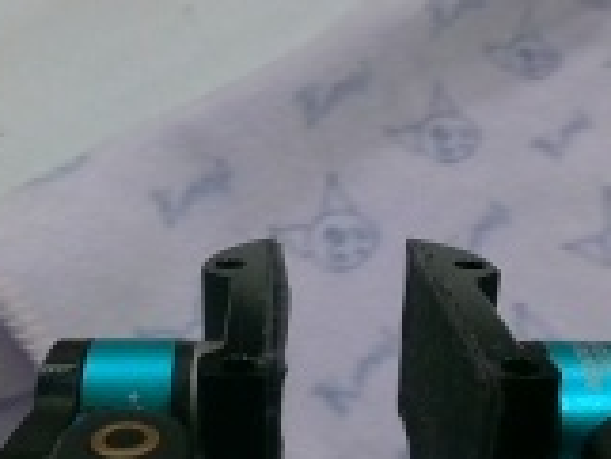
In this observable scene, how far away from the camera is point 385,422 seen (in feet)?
0.623

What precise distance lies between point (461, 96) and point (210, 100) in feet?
0.278

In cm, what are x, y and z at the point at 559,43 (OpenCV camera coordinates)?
(8.7, -6.4, 29.2)

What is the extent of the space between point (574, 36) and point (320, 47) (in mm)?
96

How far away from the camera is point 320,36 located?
27.4 cm

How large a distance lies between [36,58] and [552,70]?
0.552ft

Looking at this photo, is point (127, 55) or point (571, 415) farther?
point (127, 55)

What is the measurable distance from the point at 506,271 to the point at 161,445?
0.550ft

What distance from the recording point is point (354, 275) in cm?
21.6

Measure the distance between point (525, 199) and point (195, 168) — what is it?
95mm

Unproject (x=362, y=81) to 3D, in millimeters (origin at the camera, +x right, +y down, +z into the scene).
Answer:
(17, -45, 258)

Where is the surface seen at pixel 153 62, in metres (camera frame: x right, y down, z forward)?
(-0.049, -0.053, 0.263)

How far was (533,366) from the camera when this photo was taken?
0.079 meters

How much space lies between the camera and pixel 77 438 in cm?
6.9

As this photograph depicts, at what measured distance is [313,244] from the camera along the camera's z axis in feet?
0.726

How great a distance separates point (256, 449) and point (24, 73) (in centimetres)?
20.5

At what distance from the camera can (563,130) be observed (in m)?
0.263

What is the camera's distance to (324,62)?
10.13 inches

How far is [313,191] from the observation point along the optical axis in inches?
9.16
